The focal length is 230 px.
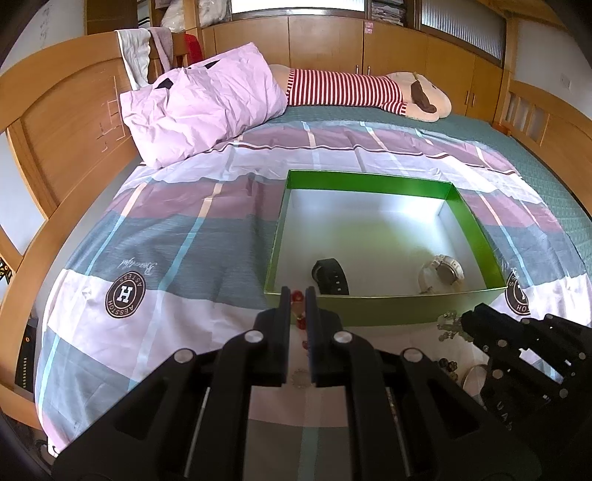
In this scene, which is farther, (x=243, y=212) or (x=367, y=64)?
(x=367, y=64)

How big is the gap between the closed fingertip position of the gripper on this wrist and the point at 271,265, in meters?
0.09

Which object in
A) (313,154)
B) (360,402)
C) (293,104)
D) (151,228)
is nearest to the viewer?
(360,402)

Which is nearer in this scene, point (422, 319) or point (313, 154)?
point (422, 319)

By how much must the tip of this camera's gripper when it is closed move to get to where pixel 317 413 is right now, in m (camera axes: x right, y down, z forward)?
(0.021, 0.138, 0.040)

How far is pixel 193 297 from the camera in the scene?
0.26 meters

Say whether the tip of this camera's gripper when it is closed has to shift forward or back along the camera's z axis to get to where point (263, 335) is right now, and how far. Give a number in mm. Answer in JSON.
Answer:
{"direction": "back", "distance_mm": 51}

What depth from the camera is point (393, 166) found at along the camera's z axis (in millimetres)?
483

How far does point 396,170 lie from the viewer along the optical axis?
18.45 inches

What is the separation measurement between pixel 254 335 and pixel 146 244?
0.35 m

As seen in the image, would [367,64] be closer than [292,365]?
No

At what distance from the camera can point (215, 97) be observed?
1.714 feet

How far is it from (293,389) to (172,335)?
0.15 metres

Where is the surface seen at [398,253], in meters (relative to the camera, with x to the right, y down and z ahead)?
(0.148, 0.026, 0.305)

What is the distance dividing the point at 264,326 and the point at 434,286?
265mm

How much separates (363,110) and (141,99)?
0.83 metres

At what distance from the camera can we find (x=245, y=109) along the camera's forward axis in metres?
0.60

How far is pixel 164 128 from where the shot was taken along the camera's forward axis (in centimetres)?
49.7

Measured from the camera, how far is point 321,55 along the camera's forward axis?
886 millimetres

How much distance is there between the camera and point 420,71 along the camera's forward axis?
0.89 meters

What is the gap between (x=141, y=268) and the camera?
0.29 m

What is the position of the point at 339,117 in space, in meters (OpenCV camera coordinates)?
(0.158, -0.430, 0.740)

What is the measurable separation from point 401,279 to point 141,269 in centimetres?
37.7

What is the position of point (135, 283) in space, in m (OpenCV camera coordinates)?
(-0.239, 0.072, 0.273)

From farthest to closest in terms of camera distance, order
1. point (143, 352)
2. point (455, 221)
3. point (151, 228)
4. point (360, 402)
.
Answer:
point (151, 228) > point (455, 221) > point (143, 352) > point (360, 402)

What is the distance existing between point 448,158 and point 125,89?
96.1 cm

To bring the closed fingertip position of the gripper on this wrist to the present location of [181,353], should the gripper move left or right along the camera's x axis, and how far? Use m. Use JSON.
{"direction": "left", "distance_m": 0.040}
